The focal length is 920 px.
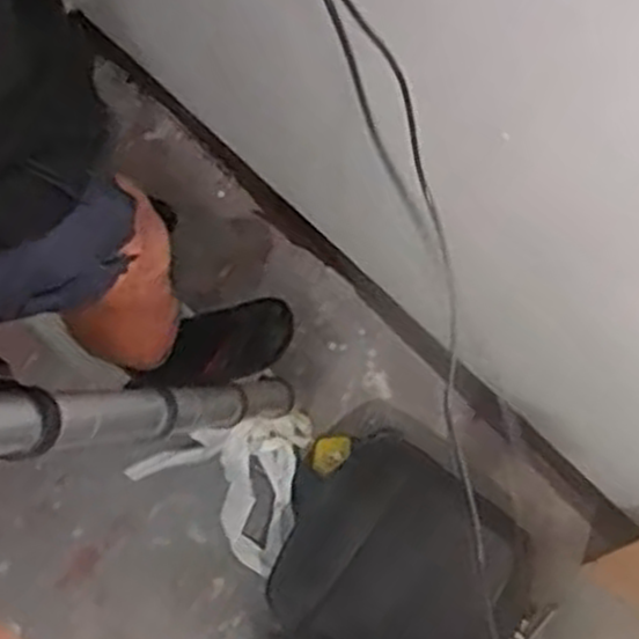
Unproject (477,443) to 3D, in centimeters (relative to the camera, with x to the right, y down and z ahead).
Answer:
(33.2, 26.0, 194.2)

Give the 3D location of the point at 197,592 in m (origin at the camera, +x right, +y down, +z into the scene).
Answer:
(-0.237, 0.533, 1.873)

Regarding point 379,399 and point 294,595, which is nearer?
point 294,595

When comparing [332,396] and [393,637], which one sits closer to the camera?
[393,637]

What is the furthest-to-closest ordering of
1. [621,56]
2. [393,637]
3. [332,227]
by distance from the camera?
[332,227] → [393,637] → [621,56]

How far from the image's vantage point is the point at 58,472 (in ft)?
6.393

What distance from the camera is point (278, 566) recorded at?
5.893 feet

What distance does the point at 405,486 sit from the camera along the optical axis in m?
1.796

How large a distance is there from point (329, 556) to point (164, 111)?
101.2cm

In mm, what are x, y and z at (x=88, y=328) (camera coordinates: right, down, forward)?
(-248, 8, 1016)

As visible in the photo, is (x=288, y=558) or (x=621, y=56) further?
(x=288, y=558)

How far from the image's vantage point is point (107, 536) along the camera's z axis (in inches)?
75.53

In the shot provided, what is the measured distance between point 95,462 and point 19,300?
4.291 ft

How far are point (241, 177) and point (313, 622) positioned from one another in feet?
3.041

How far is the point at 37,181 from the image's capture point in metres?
0.631

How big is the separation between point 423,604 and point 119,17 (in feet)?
4.197

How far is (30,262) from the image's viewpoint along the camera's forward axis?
0.690m

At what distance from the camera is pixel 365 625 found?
168.9 cm

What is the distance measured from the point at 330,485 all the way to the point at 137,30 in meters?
0.989

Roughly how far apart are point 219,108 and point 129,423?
979 mm

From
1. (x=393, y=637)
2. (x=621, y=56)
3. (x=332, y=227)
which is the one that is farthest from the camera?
(x=332, y=227)

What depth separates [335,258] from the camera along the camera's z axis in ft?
6.511

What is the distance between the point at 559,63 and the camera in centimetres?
76.7
